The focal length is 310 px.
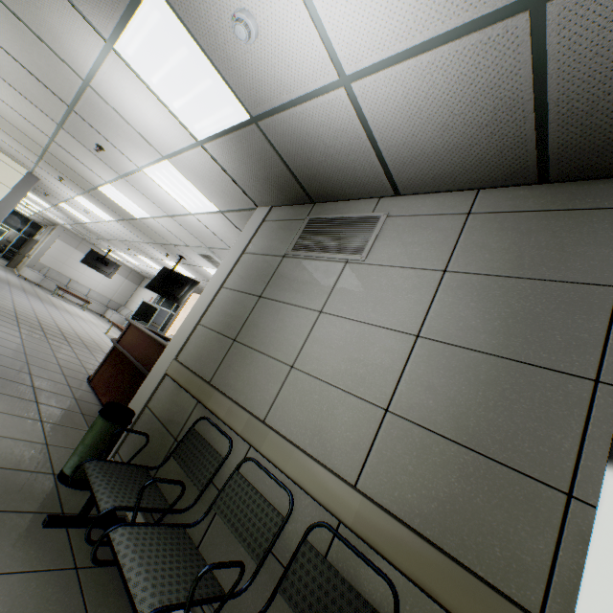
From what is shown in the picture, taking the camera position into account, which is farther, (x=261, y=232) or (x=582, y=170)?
(x=261, y=232)

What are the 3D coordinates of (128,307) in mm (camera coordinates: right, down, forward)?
(-10896, 88, 18797)

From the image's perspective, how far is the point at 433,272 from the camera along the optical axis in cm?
206

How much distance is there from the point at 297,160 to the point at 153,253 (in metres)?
9.34

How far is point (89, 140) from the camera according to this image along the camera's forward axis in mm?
4676

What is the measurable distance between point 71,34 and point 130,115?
0.79 meters

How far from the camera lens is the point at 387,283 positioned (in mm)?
2227

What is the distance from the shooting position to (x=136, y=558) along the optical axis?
143cm

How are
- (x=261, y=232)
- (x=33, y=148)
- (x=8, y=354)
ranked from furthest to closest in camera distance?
(x=33, y=148), (x=8, y=354), (x=261, y=232)

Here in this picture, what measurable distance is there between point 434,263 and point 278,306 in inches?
53.5

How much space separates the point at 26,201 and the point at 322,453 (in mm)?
19452

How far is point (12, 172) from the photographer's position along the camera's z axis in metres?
8.37

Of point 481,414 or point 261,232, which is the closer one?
point 481,414

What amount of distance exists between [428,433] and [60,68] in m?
4.96

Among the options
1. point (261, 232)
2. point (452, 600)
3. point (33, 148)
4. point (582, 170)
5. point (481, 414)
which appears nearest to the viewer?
point (452, 600)

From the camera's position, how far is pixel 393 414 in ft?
5.69

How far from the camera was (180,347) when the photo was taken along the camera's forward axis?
130 inches

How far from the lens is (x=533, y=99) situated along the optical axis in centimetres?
156

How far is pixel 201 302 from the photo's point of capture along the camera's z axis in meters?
3.55

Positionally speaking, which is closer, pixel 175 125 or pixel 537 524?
pixel 537 524

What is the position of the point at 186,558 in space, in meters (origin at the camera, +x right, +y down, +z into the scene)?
(-0.63, 1.32, 1.60)

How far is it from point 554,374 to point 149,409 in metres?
3.28

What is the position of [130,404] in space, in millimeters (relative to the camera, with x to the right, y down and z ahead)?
(-1883, 1052, 3283)
